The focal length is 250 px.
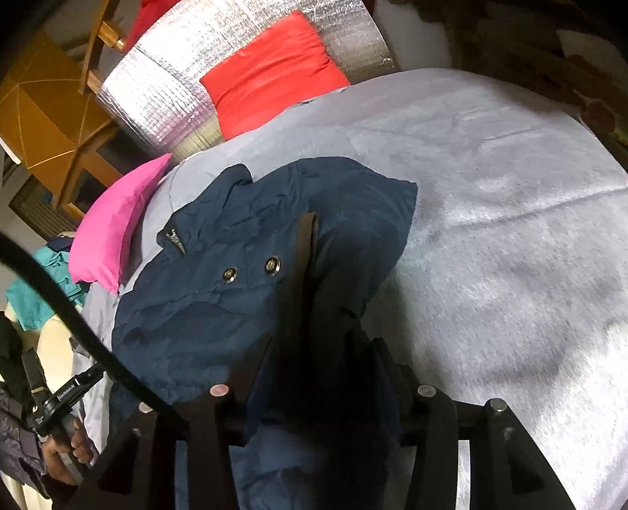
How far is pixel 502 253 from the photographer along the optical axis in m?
0.140

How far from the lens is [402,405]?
6.8 cm

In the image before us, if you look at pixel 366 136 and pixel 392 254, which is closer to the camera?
pixel 392 254

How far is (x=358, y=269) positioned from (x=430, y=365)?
74mm

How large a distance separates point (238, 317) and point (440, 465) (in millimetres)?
145

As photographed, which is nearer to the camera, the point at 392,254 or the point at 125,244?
the point at 392,254

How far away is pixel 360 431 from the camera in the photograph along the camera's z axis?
10.8cm

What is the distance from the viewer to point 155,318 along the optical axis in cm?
19.0

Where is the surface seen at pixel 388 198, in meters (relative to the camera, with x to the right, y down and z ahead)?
(0.054, -0.042, 0.175)

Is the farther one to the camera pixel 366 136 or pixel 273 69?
pixel 273 69

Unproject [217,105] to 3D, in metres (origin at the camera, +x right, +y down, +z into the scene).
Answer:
(-0.313, -0.496, 0.670)

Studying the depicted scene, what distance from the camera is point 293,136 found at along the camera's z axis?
415 millimetres

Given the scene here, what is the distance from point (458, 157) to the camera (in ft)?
0.680

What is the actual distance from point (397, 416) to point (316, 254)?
11.0 cm

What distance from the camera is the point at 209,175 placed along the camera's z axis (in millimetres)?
536

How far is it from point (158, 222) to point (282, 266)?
1.742 ft

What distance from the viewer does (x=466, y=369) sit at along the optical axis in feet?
0.379

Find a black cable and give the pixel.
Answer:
(63,304)

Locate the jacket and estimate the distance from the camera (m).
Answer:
(242, 243), 0.206 m
